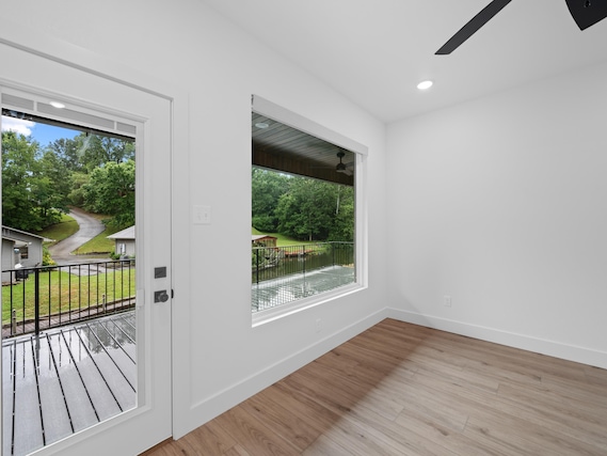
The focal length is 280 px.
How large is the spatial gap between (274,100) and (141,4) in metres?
1.01

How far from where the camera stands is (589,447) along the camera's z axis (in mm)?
1623

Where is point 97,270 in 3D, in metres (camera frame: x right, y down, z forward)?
(-1.08, 0.22, 1.44)

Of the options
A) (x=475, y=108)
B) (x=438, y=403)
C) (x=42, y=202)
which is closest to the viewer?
(x=42, y=202)

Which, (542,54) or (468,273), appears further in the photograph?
(468,273)

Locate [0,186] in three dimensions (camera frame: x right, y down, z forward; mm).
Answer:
(-1255, -172, 1129)

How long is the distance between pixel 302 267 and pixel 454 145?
91.1 inches

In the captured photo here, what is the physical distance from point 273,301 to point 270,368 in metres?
0.54

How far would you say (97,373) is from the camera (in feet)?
4.71

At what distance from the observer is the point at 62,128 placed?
51.7 inches

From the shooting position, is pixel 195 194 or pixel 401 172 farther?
pixel 401 172

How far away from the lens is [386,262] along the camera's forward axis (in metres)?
3.87

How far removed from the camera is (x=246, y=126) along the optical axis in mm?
2040

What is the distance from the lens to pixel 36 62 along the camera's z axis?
120 cm

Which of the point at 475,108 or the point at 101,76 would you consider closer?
the point at 101,76

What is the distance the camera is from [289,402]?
2016 mm

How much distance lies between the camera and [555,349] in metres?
2.76

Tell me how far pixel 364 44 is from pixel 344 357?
109 inches

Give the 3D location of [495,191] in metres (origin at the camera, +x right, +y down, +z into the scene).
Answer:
(2.10, -0.40, 3.08)

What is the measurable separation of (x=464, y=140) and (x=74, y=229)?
12.2 ft

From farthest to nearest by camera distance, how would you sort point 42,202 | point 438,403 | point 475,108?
1. point 475,108
2. point 438,403
3. point 42,202

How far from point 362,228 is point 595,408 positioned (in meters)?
2.40

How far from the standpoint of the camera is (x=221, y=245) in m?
1.89
